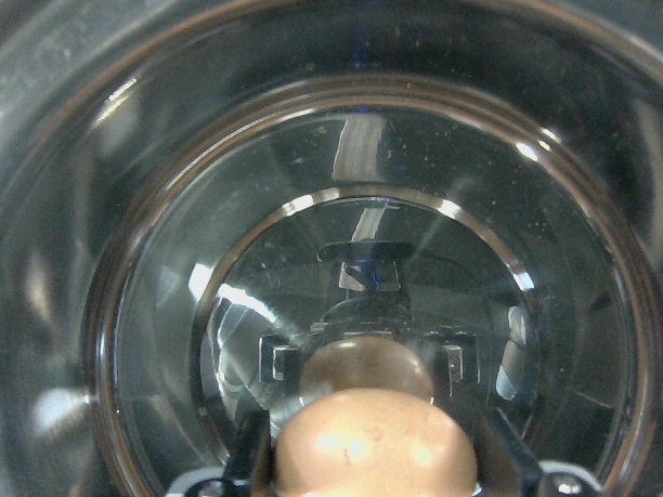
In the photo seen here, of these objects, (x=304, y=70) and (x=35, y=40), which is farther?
(x=304, y=70)

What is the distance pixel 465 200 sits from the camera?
177 mm

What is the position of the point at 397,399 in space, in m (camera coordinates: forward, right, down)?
(0.139, 0.018, 0.042)

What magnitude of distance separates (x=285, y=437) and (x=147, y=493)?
0.218 feet

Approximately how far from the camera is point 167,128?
14.4cm

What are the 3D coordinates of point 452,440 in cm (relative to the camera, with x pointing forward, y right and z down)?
(13.3, 3.2, 5.1)

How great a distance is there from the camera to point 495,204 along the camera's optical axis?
0.572ft

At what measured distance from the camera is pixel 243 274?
18.6cm

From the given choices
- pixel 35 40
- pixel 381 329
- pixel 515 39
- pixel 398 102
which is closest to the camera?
pixel 35 40

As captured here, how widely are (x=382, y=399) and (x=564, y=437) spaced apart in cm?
8.6

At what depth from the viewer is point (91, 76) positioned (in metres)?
0.114

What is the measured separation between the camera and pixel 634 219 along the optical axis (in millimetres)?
157

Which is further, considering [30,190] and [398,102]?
[398,102]

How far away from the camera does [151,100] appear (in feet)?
0.428

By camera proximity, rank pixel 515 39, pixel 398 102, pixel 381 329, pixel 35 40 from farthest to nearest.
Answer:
1. pixel 381 329
2. pixel 398 102
3. pixel 515 39
4. pixel 35 40

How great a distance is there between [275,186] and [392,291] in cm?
5.7

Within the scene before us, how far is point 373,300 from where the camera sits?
0.183m

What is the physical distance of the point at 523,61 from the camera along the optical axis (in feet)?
0.439

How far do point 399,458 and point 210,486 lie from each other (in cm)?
4.7

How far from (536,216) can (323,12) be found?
0.323 ft

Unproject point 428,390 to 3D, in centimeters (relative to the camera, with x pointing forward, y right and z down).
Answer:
(17.1, 3.3, 4.8)

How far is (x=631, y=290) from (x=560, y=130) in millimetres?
62

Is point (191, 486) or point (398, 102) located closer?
point (191, 486)
